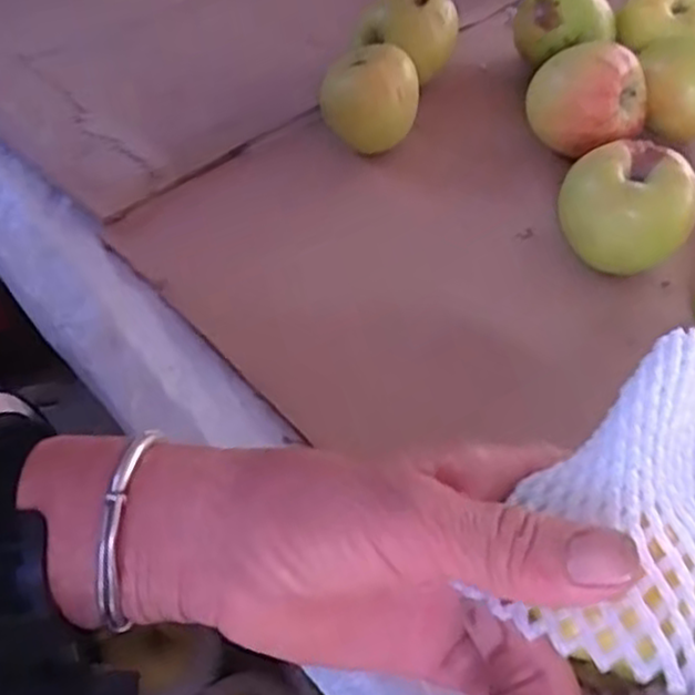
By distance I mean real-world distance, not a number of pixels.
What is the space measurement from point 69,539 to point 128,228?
0.253 meters

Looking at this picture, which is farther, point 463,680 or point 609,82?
point 609,82

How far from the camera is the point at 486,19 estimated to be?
61.3 centimetres

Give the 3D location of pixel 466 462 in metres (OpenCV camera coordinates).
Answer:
(0.036, 0.035, 0.251)

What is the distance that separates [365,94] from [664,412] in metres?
0.273

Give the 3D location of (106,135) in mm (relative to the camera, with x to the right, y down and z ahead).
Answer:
(-146, -128, 485)

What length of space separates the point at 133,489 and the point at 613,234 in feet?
0.938

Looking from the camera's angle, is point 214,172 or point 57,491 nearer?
point 57,491

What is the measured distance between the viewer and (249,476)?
0.759 feet

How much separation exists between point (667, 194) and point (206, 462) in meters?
0.286

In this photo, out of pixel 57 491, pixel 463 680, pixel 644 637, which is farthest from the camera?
pixel 463 680

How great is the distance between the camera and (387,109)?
0.465m

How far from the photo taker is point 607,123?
0.460 metres

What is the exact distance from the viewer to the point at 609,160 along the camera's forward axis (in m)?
0.417

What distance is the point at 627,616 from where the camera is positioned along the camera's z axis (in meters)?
0.215

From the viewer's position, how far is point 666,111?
0.489 meters

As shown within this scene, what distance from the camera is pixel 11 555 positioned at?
23.7cm

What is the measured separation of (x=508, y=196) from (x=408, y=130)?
72 mm

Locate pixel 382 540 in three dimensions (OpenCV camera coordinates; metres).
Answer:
(0.009, 0.051, 0.215)

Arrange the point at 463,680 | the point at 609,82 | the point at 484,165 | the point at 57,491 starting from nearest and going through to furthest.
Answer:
the point at 57,491
the point at 463,680
the point at 609,82
the point at 484,165

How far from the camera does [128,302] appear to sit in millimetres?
415

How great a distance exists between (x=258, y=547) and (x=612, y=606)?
95 mm

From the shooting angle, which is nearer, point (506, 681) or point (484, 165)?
point (506, 681)
